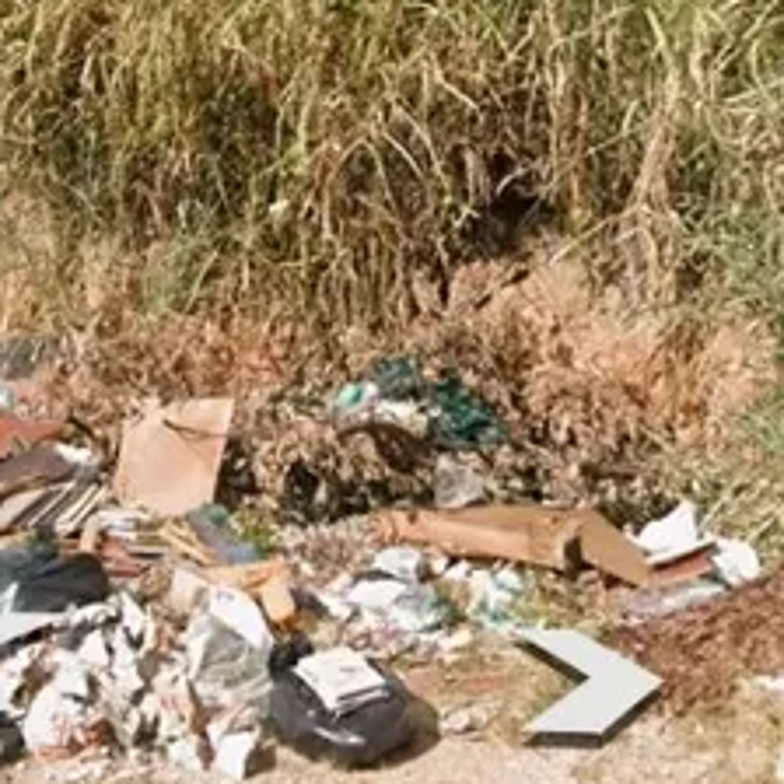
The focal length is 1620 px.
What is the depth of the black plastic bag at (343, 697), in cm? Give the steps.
Edges: (266, 705), (416, 705)
Real size ≈ 26.3 cm
Size in pixels = 416 - 266 = 150 px
Distance = focal length · real size / size in pixels = 1620 · 26.3 / 150 = 284.0 cm
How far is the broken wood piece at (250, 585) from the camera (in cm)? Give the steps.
Edges: (208, 579), (293, 579)
Real size ≈ 17.4 cm
Size in pixels = 293 - 208 = 85 px
Distance = focal length · real size / size in pixels = 1620 · 17.4 / 85 = 331.6 cm
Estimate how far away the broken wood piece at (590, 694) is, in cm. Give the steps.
Edges: (518, 634), (661, 694)
Real size ≈ 28.7 cm
Size in pixels = √((661 - 518)² + (694 - 634)²) = 155 px
Distance = focal length · real size / size in pixels = 1620 · 28.7 / 155 = 300.0 cm
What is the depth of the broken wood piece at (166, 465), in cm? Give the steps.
Edges: (116, 458), (224, 458)
Real size ≈ 25.6 cm
Size in pixels = 224 - 116 = 108 px
Distance = focal length · real size / size in pixels = 1620 · 25.6 / 108 = 384.0 cm
